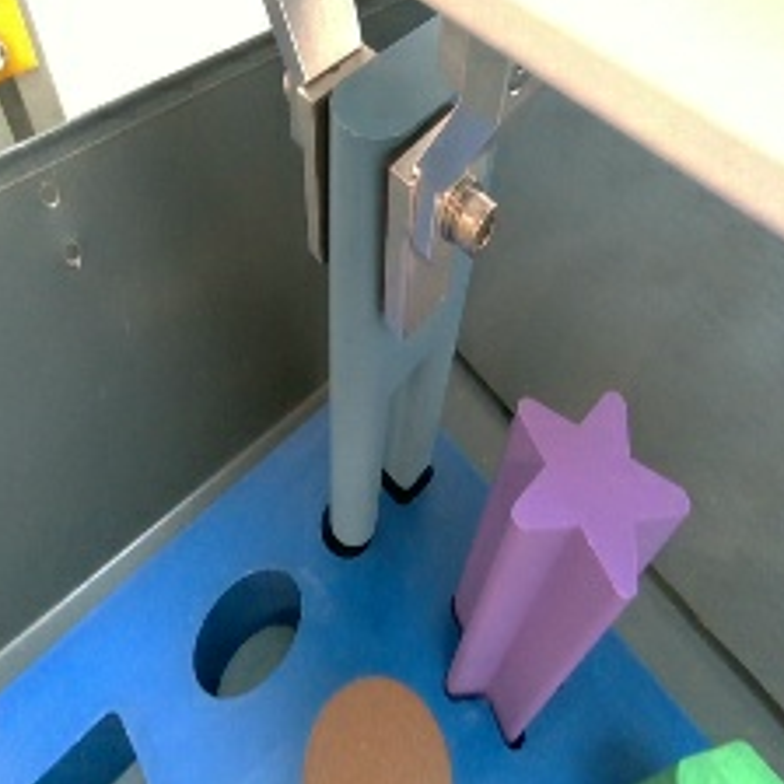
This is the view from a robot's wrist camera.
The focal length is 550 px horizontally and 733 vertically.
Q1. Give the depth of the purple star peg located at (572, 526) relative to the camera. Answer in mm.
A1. That's 127 millimeters.

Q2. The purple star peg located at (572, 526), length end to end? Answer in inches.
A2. About 4.0 inches.

